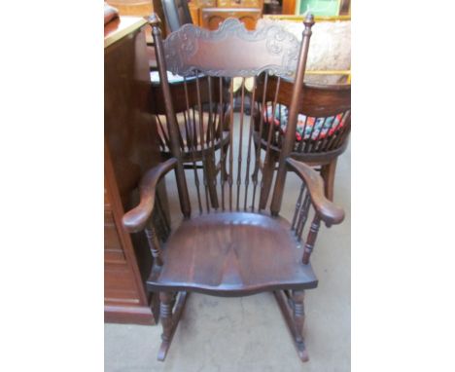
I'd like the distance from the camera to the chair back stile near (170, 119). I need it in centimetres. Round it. 123
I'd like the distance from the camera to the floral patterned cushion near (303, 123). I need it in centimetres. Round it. 174
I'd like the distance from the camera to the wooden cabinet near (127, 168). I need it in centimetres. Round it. 117
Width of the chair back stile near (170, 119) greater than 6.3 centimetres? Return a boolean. false
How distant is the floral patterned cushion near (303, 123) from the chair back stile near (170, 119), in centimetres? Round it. 75
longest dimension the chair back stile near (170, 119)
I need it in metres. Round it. 0.70
